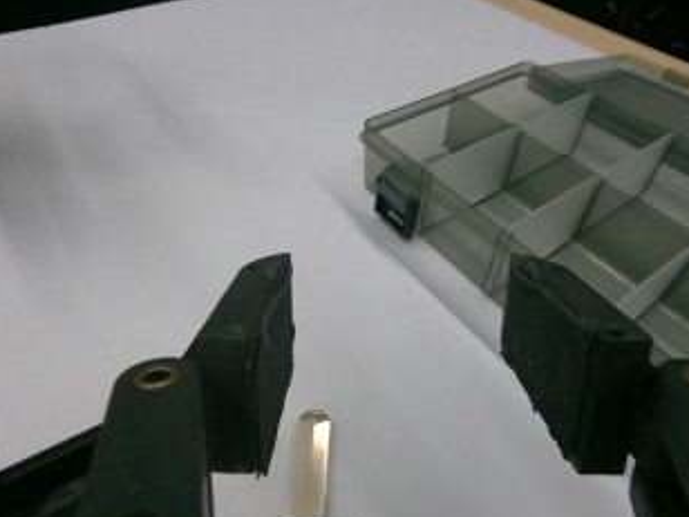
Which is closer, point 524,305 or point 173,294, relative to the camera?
point 524,305

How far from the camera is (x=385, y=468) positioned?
17.0cm

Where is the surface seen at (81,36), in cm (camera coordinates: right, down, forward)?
(-21.6, -18.2, 40.3)

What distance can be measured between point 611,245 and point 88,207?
268 mm

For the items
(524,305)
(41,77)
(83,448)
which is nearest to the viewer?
(83,448)

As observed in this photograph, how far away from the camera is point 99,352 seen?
0.20m

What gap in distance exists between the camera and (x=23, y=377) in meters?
0.19

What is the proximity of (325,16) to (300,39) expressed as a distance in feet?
0.17

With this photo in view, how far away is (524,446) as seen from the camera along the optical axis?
6.92 inches

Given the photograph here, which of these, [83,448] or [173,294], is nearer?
[83,448]

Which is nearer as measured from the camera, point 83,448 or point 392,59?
point 83,448

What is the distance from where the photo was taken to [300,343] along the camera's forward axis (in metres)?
0.20

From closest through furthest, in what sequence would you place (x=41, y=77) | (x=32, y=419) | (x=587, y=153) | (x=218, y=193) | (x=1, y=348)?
1. (x=32, y=419)
2. (x=1, y=348)
3. (x=218, y=193)
4. (x=587, y=153)
5. (x=41, y=77)

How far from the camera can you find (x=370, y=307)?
0.22 meters

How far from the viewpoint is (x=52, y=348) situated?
203 mm

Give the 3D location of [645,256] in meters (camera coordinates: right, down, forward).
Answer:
(0.138, -0.001, 0.218)

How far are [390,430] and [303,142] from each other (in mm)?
191

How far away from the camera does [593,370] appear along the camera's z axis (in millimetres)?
70

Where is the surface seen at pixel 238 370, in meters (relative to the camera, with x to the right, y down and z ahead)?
(-0.015, 0.016, 0.071)

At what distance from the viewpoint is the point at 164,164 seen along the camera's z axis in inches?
11.36

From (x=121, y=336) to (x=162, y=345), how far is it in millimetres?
19

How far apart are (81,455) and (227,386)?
0.02 m

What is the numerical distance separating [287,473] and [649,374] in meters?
0.13
